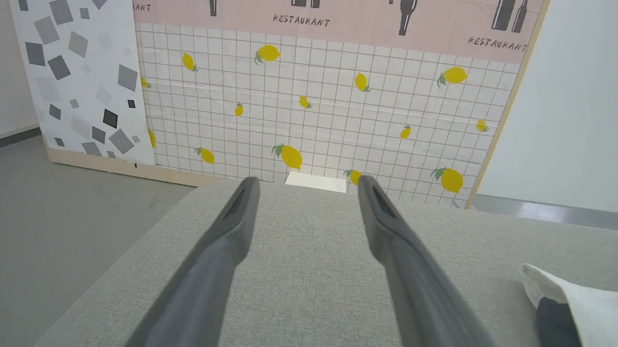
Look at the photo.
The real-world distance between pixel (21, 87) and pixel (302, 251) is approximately 1.931 m.
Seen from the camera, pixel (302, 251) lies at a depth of 0.328 m.
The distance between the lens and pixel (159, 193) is 1.056 m.
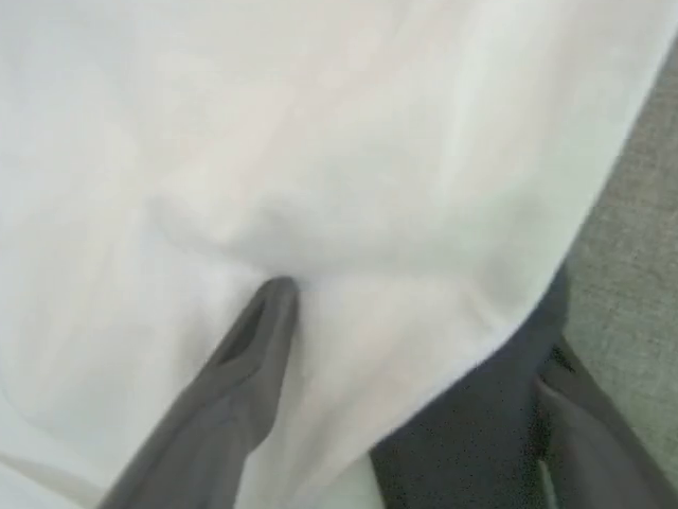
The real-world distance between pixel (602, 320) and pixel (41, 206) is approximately 0.124 m.
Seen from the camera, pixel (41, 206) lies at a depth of 0.128 m.
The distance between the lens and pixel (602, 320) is 0.079 m.
